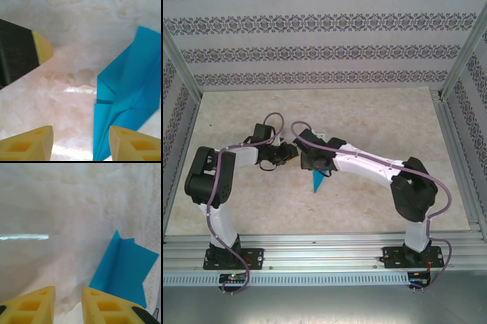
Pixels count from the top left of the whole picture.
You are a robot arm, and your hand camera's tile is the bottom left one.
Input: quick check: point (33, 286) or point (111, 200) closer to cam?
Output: point (33, 286)
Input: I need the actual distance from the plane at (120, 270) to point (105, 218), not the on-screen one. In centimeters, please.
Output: about 7.5 cm
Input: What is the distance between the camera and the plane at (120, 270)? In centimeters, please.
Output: about 18.8 cm
